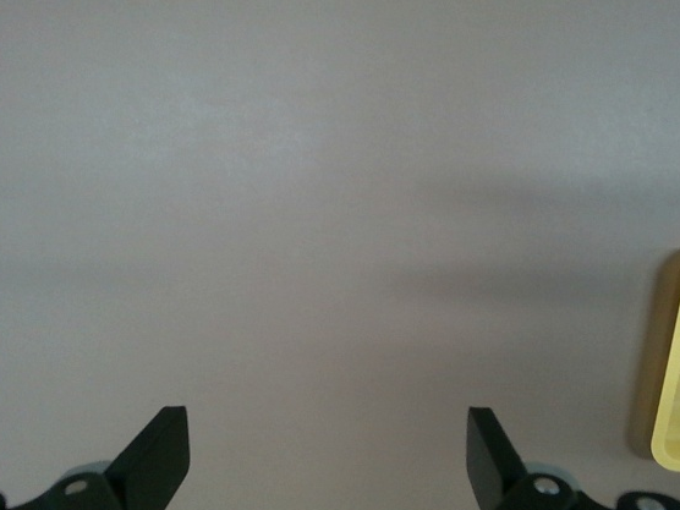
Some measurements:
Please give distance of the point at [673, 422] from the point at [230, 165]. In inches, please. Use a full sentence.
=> The segment joining the point at [673, 422] and the point at [230, 165] has a length of 23.1 inches.
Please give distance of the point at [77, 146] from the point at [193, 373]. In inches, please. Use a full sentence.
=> The segment joining the point at [77, 146] and the point at [193, 373] has a length of 11.3 inches.
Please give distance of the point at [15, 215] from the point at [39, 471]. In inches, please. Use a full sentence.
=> The segment joining the point at [15, 215] and the point at [39, 471] has a length of 12.8 inches.
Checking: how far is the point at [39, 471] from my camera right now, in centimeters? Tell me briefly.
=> The depth of the point at [39, 471] is 61.1 centimeters.
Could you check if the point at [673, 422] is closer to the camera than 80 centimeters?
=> yes
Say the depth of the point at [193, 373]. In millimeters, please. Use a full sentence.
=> The camera is separated from the point at [193, 373] by 569 millimeters.
